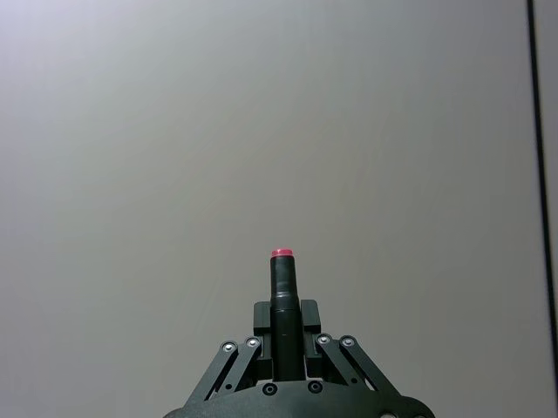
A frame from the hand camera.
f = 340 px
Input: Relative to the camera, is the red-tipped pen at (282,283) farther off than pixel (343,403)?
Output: yes
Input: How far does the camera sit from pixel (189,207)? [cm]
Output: 34.4 centimeters
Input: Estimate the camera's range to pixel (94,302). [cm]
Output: 40.0 centimeters
